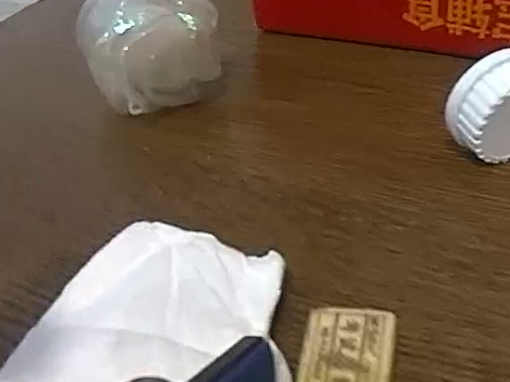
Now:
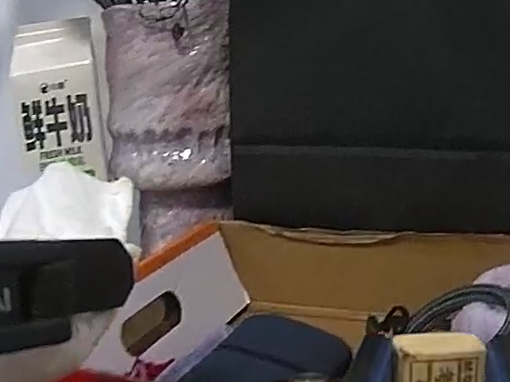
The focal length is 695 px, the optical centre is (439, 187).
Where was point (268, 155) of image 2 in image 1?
out of view
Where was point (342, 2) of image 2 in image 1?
out of view
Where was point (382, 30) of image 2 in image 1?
out of view
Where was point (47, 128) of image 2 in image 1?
out of view
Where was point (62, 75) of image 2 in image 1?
out of view
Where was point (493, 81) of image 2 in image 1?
out of view
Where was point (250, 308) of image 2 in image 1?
out of view
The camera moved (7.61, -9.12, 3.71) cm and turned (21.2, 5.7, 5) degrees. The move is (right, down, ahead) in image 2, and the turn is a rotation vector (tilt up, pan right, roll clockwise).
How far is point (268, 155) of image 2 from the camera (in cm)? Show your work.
In image 1: out of view, so can't triangulate
Depth ≈ 49.7 cm
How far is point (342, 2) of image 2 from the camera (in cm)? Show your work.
In image 1: out of view, so can't triangulate
Depth ≈ 46.3 cm
